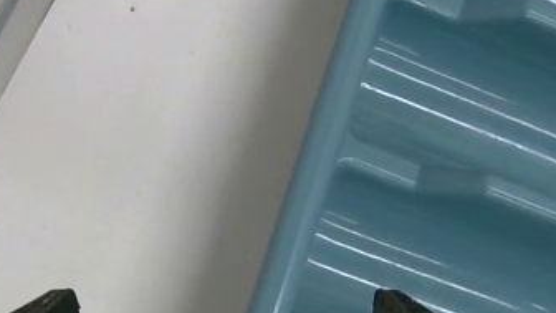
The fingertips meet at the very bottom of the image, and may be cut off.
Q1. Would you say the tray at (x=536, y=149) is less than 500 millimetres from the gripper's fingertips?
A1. Yep.

